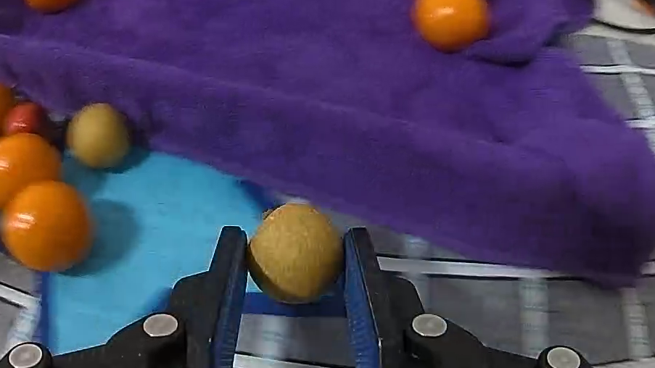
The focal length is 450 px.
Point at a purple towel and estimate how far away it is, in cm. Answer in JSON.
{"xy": [268, 54], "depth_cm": 20.9}
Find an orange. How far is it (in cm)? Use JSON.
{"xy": [46, 224], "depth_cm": 12.9}
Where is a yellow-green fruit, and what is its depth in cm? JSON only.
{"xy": [295, 247], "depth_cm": 10.7}
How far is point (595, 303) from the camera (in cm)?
12.2
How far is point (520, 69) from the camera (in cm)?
18.3
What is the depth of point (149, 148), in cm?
17.6
